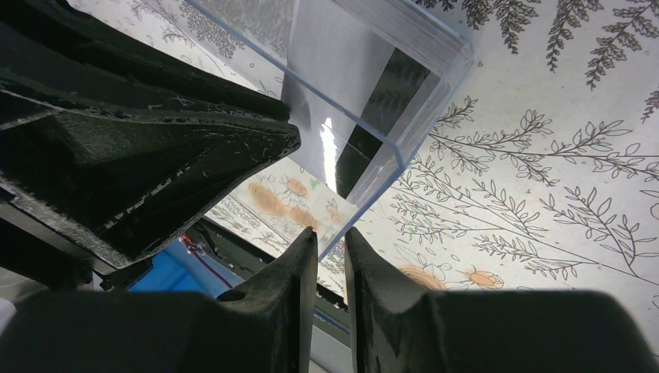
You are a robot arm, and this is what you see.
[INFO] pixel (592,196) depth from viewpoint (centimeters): 12.8
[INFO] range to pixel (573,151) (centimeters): 12.1
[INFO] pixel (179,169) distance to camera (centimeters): 11.6
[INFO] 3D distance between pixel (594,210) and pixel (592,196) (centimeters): 0.8
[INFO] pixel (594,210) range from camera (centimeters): 13.2
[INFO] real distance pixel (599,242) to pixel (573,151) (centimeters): 4.8
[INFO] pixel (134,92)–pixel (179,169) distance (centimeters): 3.2
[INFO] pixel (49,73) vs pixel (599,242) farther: pixel (599,242)
